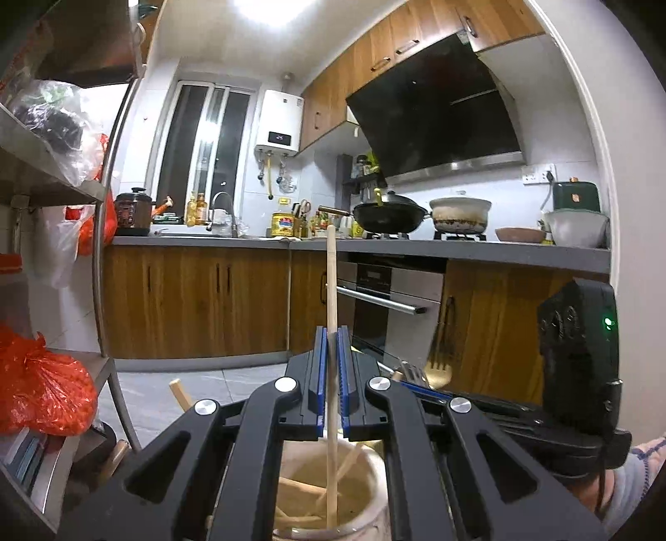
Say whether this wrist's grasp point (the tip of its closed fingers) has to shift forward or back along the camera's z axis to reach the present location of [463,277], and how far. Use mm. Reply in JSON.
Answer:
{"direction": "forward", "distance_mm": 433}

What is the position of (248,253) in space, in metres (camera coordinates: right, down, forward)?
(-0.454, -0.115, 1.390)

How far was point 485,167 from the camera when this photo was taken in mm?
954

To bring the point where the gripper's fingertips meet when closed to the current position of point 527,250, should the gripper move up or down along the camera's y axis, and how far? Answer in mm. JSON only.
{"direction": "up", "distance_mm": 80}

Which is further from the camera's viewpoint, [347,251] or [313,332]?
[313,332]

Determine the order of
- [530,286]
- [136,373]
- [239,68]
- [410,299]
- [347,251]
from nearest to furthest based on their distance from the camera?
[530,286]
[410,299]
[347,251]
[136,373]
[239,68]

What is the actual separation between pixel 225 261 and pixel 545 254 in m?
1.379

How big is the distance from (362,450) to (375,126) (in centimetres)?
149.4

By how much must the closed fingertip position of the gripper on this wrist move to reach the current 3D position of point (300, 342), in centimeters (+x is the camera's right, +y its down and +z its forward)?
(-16.4, 35.4, 127.3)

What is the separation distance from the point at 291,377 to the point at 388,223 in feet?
3.569

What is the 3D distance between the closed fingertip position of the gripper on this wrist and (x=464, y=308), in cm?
54.0

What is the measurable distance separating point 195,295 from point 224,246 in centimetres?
31.2

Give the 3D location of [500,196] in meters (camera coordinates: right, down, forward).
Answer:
(0.764, -0.344, 0.920)

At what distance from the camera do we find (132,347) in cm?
108.0

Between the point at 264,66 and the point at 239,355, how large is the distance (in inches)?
91.35

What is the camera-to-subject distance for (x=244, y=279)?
1392 mm

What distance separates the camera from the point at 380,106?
1144 mm

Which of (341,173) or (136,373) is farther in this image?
(341,173)

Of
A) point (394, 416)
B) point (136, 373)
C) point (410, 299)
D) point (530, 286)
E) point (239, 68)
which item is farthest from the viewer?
point (239, 68)

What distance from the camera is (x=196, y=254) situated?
4.060ft

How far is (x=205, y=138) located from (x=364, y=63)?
138.4cm

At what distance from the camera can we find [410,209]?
3.460 feet

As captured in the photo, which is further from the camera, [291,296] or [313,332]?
[291,296]

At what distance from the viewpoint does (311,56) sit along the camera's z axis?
151.1 centimetres

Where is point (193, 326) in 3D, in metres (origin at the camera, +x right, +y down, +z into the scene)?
(-0.755, 0.296, 1.262)

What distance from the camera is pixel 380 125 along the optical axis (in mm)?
1235

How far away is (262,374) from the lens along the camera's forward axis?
4.567 ft
